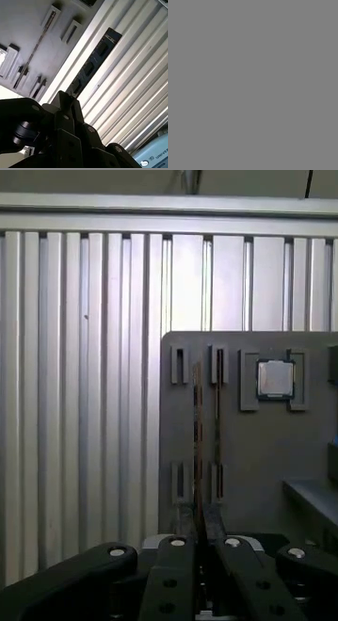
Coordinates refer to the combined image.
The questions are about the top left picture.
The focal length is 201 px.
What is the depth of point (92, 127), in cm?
12.8
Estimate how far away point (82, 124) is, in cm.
12.5
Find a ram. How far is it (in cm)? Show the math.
Location: (93, 60)
Endpoints: (72, 94), (115, 31)
Apparent span = sqrt((115 - 72)^2 + (94 - 31)^2) = 76 px
Real span ≈ 5.4 cm
Distance = focal length * real span / apparent span = 201 * 5.4 / 76 = 14.3 cm
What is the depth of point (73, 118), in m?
0.13
